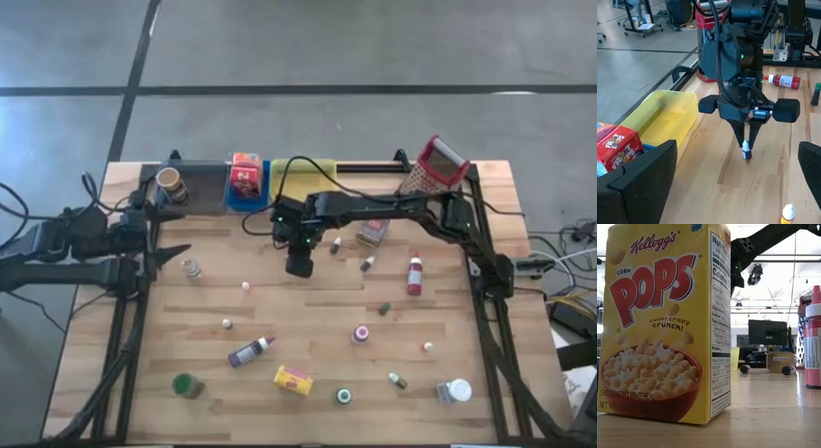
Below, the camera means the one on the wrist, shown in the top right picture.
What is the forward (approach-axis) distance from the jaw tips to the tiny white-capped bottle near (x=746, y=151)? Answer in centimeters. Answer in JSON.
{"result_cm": 23.1}
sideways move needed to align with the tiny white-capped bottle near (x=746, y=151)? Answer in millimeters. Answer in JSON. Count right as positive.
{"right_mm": 38}
